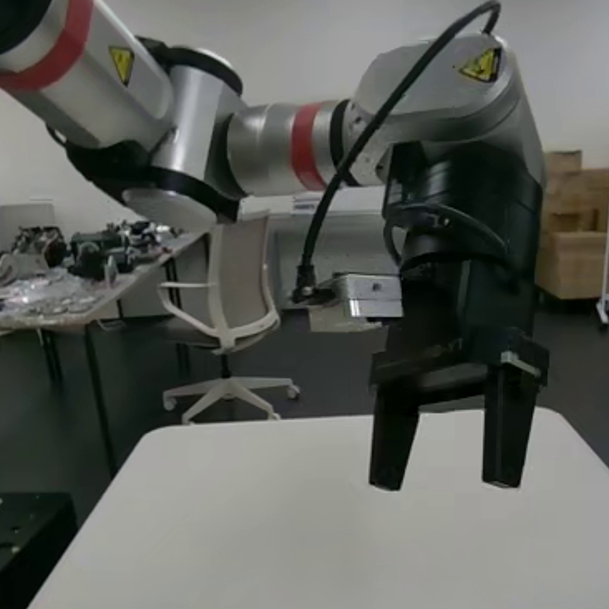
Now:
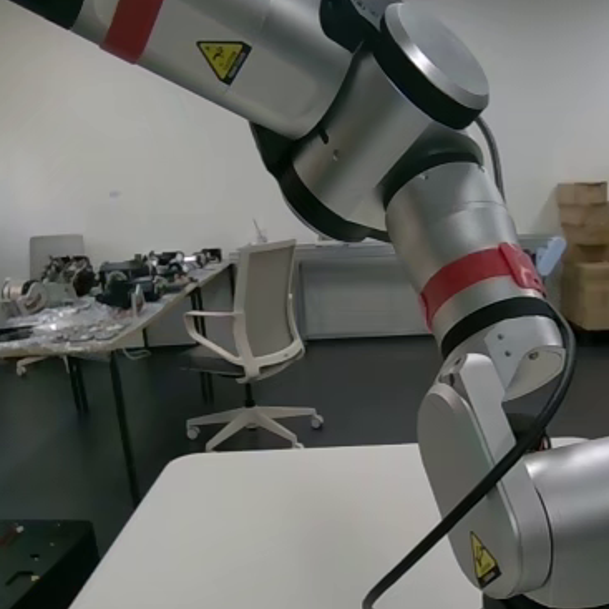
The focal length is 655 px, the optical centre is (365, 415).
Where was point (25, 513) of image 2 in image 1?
[3, 486]
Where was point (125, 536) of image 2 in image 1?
[102, 506]
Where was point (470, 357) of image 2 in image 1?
moved
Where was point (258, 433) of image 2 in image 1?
[234, 404]
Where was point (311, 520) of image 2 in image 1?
[281, 488]
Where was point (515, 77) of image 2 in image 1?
hidden
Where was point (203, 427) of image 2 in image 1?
[179, 398]
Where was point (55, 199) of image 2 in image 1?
[23, 167]
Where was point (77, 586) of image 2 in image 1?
[57, 557]
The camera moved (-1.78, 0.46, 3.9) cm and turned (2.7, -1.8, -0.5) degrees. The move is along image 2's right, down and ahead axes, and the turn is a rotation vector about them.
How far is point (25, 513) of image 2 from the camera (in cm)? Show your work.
In image 1: (3, 486)
Lens distortion: small
With the camera's turn undone = (3, 486) rotated by (-2.7, 1.8, 0.5) degrees = (27, 513)
Shift in x = 27 - 25 = 2 px, too small to triangulate
Depth by eye ≈ 254.9 cm
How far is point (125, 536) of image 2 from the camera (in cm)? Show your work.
In image 1: (102, 506)
Lens distortion: small
With the camera's turn undone = (102, 506) rotated by (-2.7, 1.8, 0.5) degrees = (123, 534)
Shift in x = 123 - 125 = -2 px, too small to triangulate
Depth by eye ≈ 86.5 cm
